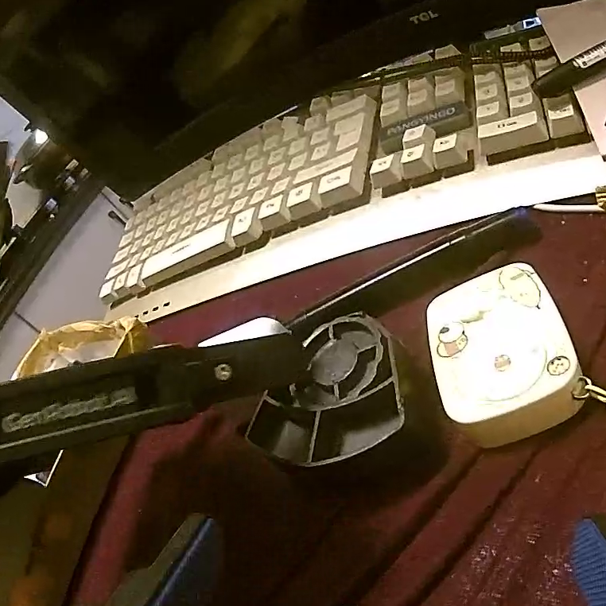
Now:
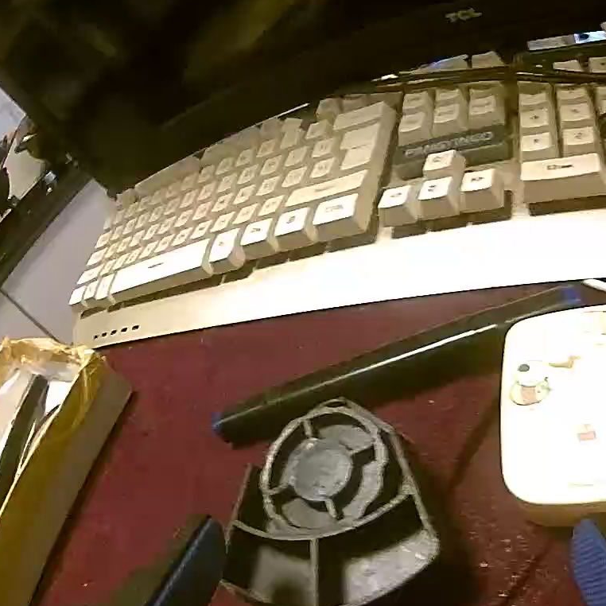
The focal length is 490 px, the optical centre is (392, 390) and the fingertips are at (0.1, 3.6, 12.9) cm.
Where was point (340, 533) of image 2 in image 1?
[340, 406]
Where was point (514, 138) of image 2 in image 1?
[472, 110]
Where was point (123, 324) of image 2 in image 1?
[154, 304]
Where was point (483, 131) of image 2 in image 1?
[447, 108]
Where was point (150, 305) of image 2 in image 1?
[178, 284]
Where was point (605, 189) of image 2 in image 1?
[544, 136]
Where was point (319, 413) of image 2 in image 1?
[340, 322]
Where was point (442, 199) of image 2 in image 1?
[419, 161]
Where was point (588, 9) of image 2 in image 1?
out of view
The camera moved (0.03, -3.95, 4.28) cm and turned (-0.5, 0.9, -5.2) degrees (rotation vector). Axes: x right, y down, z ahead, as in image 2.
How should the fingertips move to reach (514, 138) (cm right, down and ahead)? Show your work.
Match in image 1: (472, 110)
Lens distortion: too large to triangulate
Depth by eye ~ 18.7 cm
Right of the camera ~ 5.3 cm
Down from the camera ~ -10.9 cm
From the fingertips = (right, down, depth) - fingertips = (5.3, -10.9, 18.7) - (0.1, 3.6, 12.9) = (5.2, -14.5, 5.8) cm
Would closing now pinch that exact spot? no
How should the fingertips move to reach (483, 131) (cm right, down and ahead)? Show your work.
Match in image 1: (447, 108)
Lens distortion: too large to triangulate
Depth by eye ~ 19.2 cm
Right of the camera ~ 4.0 cm
Down from the camera ~ -11.4 cm
From the fingertips = (right, down, depth) - fingertips = (4.0, -11.4, 19.2) - (0.1, 3.6, 12.9) = (3.9, -15.0, 6.3) cm
Would closing now pinch that exact spot? no
